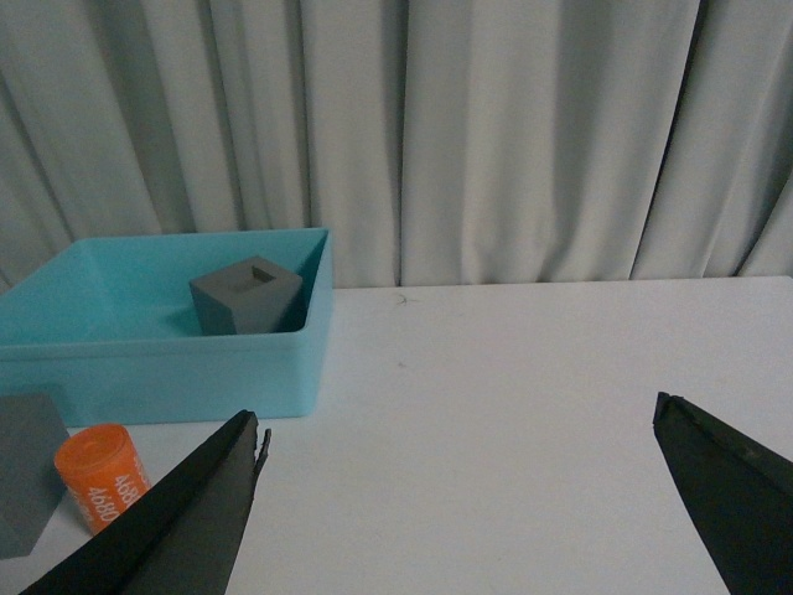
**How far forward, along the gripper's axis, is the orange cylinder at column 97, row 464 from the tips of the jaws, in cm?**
15.4 centimetres or so.

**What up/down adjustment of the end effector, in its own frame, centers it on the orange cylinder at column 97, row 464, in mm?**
Move 188 millimetres down.

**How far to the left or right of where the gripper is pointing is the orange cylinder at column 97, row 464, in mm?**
Around 210 millimetres to the left.

